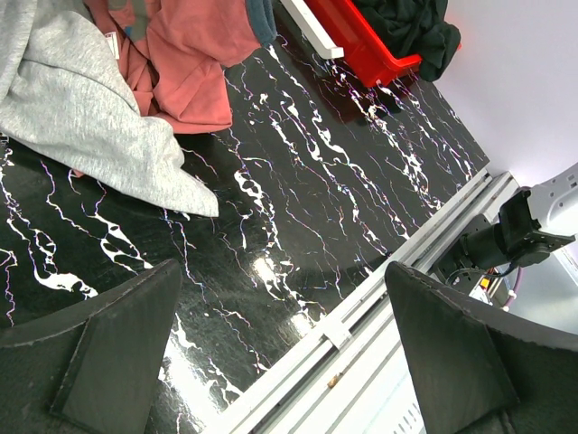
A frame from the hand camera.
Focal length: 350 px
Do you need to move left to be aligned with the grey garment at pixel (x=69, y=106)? Yes.
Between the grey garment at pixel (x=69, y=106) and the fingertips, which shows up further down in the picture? The fingertips.
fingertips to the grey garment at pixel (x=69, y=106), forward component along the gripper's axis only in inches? ~7.4 in.
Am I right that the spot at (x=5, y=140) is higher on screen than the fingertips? Yes.
